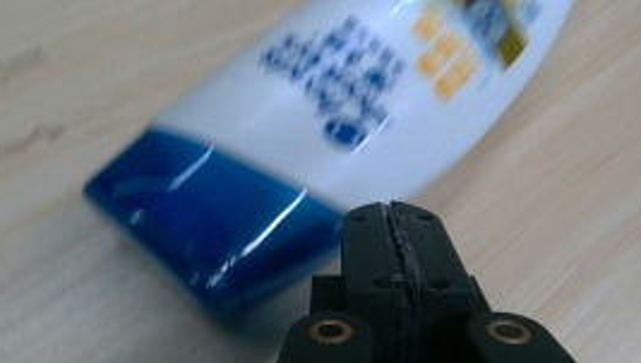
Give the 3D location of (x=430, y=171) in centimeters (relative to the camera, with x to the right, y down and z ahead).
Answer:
(3.0, -0.2, 13.9)

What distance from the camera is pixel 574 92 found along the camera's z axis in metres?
0.177

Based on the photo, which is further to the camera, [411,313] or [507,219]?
[507,219]

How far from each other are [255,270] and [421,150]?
0.052 meters

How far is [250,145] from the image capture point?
12.1cm

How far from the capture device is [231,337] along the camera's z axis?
130 mm

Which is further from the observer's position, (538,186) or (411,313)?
(538,186)

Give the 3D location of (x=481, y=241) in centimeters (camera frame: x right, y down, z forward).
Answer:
(4.7, 1.7, 14.8)

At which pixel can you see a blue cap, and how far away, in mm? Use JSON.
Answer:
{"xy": [202, 222], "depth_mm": 115}

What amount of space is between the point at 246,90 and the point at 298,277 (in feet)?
0.152

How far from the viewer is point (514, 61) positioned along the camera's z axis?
0.473 feet

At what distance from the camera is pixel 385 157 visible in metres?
0.129

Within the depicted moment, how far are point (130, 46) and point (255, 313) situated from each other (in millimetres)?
92

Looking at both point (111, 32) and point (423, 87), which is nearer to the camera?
point (423, 87)

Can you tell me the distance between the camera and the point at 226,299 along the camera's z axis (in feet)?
0.373

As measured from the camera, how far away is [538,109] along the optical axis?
172 mm

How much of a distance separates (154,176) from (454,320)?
0.246 ft

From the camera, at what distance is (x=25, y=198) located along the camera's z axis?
0.460 feet
